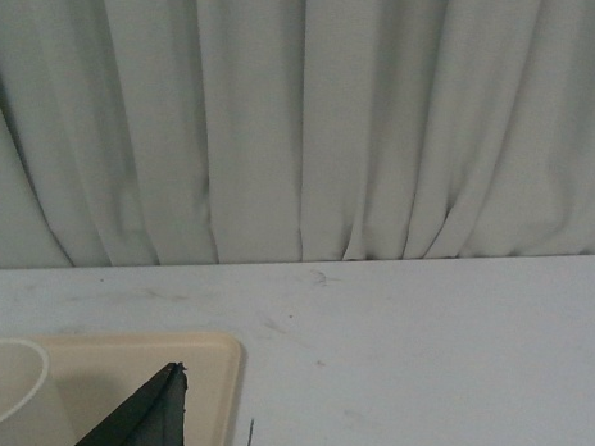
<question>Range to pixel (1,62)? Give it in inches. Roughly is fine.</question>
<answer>about 20 in</answer>
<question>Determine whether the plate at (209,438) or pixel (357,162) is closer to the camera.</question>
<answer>the plate at (209,438)</answer>
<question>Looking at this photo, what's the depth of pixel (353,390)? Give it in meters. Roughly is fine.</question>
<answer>about 0.44 m</answer>
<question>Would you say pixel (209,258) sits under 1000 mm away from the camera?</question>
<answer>yes</answer>
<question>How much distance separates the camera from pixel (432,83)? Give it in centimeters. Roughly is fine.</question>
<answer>about 50 cm</answer>
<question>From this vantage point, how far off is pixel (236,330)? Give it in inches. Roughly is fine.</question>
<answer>about 21 in</answer>
